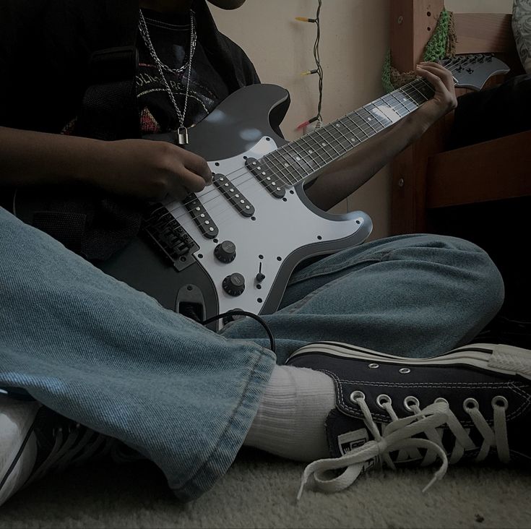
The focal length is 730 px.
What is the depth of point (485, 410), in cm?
100.6
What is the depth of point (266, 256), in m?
1.301
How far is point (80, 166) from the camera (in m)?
1.208
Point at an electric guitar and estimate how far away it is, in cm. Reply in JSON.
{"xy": [256, 199], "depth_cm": 136.2}
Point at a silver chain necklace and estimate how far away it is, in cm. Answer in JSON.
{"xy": [165, 67], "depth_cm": 144.8}
